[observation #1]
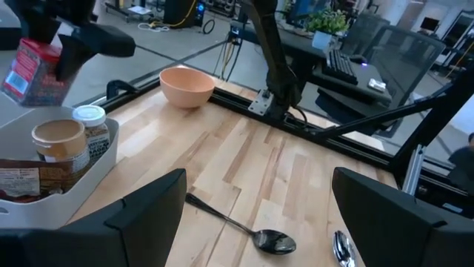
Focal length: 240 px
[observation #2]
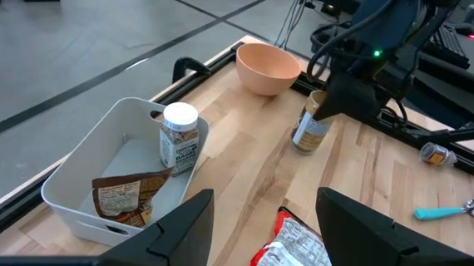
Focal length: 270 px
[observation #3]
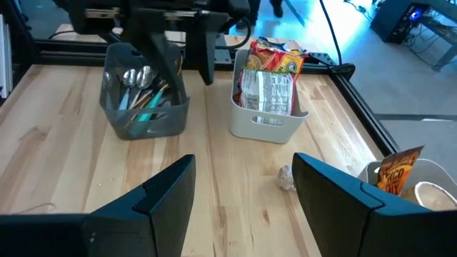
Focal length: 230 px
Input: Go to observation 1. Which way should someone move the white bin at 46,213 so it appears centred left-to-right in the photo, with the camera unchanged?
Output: right
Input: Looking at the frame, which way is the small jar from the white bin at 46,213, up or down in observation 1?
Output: up
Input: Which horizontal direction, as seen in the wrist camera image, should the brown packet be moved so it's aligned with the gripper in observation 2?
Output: right
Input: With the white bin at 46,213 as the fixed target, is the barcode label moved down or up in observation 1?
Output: down
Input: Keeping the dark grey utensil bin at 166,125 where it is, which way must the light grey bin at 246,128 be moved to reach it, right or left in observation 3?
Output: left
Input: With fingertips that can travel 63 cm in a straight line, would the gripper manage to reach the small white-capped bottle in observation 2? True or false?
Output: true
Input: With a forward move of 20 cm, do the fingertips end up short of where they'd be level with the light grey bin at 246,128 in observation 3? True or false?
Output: true
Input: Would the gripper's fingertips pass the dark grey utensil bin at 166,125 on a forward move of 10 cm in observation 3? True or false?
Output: false
